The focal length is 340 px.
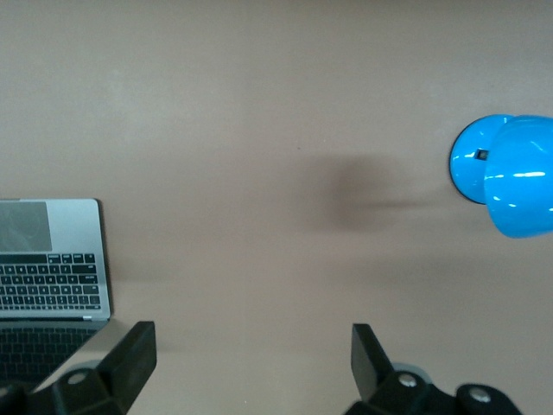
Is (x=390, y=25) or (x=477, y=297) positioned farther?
(x=477, y=297)

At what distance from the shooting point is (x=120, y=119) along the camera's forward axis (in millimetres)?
527

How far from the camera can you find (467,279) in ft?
1.869

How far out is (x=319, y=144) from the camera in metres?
0.533

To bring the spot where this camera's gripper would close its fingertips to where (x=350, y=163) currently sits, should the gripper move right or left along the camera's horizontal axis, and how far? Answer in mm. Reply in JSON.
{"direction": "right", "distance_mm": 126}

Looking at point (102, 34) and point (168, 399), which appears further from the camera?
point (168, 399)

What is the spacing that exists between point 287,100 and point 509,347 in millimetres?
580

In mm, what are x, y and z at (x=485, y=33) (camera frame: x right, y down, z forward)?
(314, -267, 504)

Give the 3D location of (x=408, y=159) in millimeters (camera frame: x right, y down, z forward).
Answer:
(208, -79, 536)

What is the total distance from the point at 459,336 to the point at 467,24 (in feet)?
1.687

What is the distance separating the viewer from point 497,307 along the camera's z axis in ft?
1.896

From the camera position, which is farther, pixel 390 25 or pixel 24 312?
pixel 24 312

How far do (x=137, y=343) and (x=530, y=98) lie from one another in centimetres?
63.6

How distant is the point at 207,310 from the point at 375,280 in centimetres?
29.4

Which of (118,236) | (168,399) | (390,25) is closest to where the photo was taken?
(390,25)

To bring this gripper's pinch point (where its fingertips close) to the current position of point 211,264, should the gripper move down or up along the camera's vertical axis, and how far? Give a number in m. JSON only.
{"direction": "down", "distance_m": 0.035}

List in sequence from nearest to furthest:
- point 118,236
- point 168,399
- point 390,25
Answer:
point 390,25
point 118,236
point 168,399

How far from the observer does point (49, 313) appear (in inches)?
22.69

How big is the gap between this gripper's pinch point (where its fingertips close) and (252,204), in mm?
392

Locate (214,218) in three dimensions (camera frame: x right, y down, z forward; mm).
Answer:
(-105, 16, 553)

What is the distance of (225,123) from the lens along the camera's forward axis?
527mm

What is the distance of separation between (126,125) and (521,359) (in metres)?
0.789

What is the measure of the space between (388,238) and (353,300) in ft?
0.403

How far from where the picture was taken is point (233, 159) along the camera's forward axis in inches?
21.12

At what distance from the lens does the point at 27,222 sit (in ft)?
1.793

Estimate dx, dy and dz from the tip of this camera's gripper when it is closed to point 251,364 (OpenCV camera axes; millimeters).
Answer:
(-39, 219, 433)

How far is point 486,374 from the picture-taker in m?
0.599
